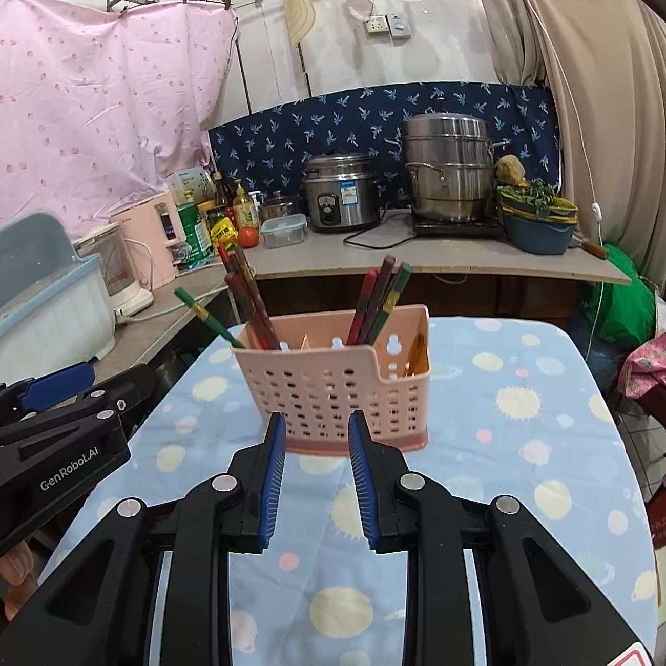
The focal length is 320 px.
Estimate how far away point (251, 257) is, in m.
0.929
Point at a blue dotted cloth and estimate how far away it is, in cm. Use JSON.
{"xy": [520, 421], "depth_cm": 31.4}
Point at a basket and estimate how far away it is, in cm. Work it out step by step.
Location: (315, 382)
Edges: (249, 389), (429, 376)
Apparent span = sqrt((429 - 249)^2 + (389 - 376)^2) = 180 px
Real span ≈ 17.7 cm
Depth = focal length * real span / apparent span = 320 * 17.7 / 180 = 31.5 cm
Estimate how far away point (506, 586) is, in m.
0.042
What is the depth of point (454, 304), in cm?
81.5
